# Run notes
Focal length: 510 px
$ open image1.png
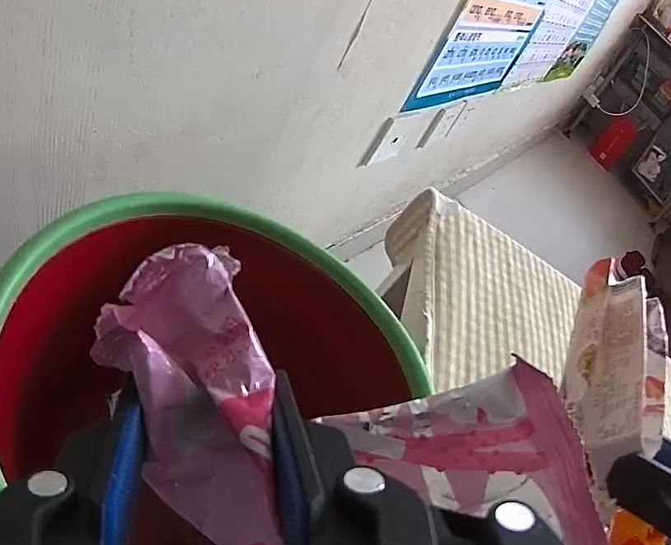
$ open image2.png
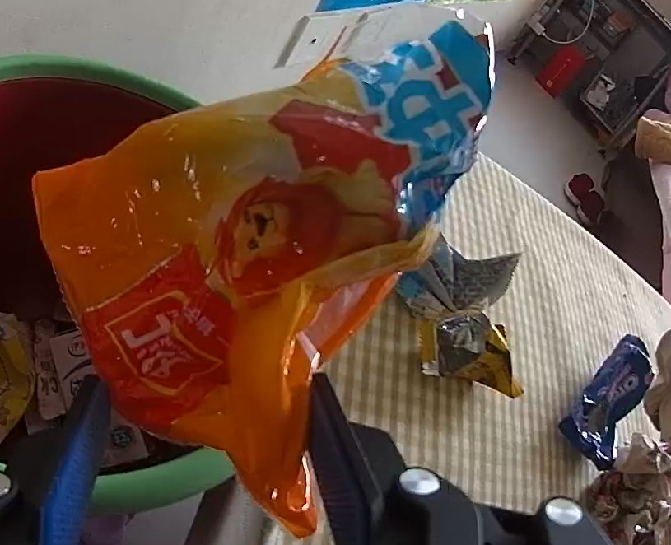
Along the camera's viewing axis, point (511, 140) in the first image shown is 1.486 m out.
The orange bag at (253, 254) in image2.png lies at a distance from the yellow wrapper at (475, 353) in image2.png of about 0.212 m.
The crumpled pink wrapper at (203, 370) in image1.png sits 0.107 m from the camera.
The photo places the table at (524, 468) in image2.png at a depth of 0.305 m.
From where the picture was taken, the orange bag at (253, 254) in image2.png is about 0.104 m away.
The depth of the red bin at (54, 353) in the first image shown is 0.295 m.
